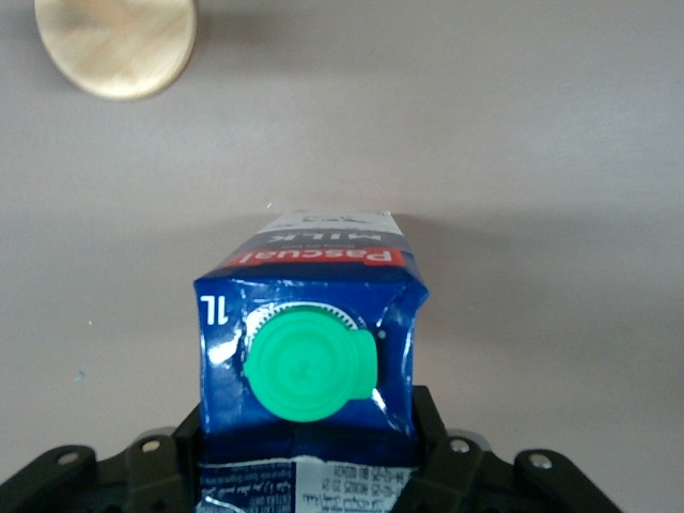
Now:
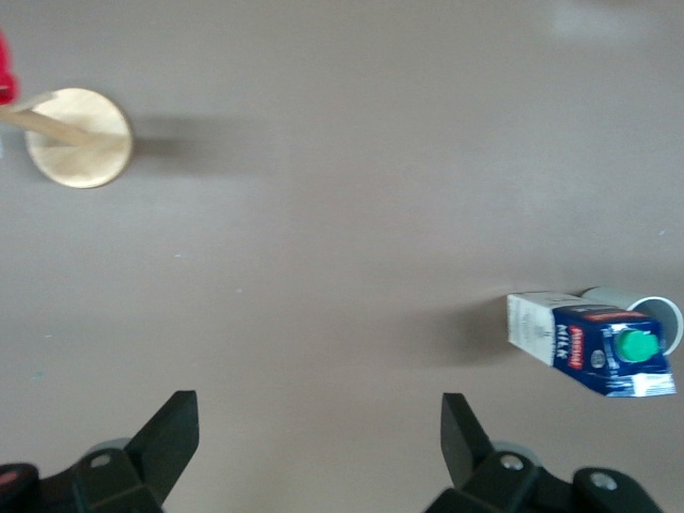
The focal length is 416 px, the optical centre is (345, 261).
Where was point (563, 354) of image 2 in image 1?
out of view
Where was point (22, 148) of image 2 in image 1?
[34, 34]
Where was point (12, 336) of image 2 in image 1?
[44, 319]
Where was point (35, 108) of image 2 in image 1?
out of view
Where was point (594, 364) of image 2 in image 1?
out of view
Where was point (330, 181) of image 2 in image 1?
[514, 78]
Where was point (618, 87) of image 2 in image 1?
out of view
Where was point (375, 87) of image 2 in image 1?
out of view
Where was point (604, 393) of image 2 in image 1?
out of view
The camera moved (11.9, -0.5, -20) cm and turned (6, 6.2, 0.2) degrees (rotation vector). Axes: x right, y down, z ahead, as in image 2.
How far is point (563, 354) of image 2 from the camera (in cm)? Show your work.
In image 1: out of view, so can't triangulate
Depth by eye ≈ 47.0 cm
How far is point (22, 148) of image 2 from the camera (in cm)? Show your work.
In image 1: (34, 34)
Lens distortion: small
With the camera's turn undone = (34, 34) rotated by (-6, -6.2, -0.2) degrees = (-24, 71)
Shift in y = 71 − 148 = -77 px
Pixels from centre = 71 − 261 = -190 px
Depth = (focal length × move down − pixels from centre × move ahead) ÷ shift = (416 × (-0.5) − (-190) × (-20)) ÷ (-77) = (-208 − 3800) ÷ (-77) = -4008 ÷ (-77) = 52.1 cm
